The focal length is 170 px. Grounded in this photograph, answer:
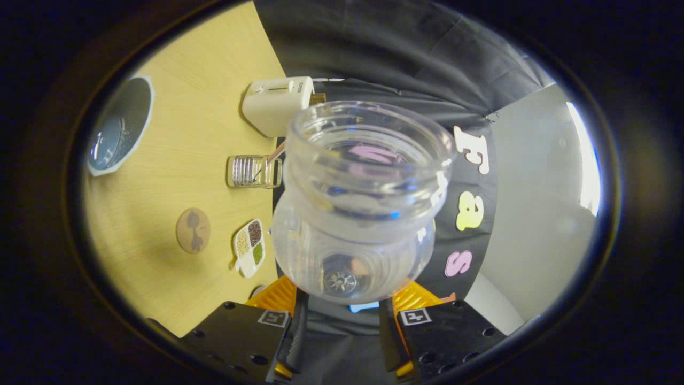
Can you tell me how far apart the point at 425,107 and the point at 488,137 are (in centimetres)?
59.4

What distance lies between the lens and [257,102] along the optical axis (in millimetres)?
306

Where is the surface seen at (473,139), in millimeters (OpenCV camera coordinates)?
(859, -459, 886)

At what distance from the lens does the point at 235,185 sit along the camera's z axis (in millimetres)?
323

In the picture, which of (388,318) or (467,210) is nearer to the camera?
(388,318)

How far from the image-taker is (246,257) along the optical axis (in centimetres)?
35.5

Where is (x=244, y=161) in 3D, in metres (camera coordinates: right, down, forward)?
(-0.215, -0.091, 0.320)

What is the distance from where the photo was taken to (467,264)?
0.81 m

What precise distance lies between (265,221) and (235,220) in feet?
0.57

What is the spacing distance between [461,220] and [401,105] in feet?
2.67

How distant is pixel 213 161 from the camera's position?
0.26 metres

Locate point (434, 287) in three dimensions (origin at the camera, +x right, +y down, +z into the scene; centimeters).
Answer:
(49.7, 57.4, 78.0)

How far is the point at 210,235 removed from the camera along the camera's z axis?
251 millimetres

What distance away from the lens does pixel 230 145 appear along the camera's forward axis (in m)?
0.32

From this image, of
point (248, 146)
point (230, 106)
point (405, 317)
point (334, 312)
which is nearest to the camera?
point (405, 317)

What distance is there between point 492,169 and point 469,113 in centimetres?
50.6

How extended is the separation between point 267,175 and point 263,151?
228 millimetres

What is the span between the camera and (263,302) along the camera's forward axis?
75 millimetres

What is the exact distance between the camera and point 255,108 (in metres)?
0.31

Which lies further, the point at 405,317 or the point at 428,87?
the point at 428,87

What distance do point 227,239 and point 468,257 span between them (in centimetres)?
115.5

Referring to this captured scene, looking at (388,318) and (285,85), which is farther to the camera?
(285,85)

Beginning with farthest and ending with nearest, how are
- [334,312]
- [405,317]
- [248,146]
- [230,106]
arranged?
[334,312], [248,146], [230,106], [405,317]
